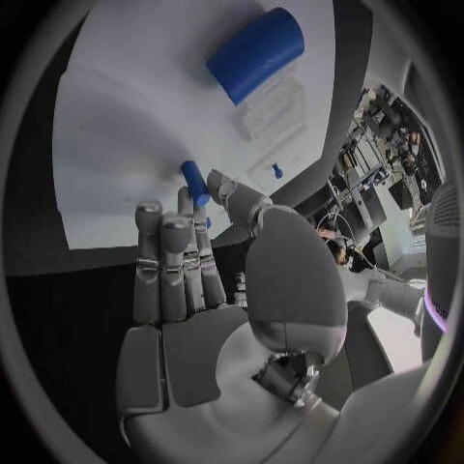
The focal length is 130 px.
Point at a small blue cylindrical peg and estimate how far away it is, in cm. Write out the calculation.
Pixel: (193, 183)
Endpoints: (187, 161), (203, 205)
Size in the image = √((203 - 187)² + (205 - 161)²) = 47 px
Actual size ≈ 4.1 cm
Depth = focal length × actual size / size in the image = 130 × 4.1 / 47 = 11.3 cm
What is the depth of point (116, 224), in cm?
14.1
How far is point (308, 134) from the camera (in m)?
0.167
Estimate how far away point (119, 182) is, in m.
0.096
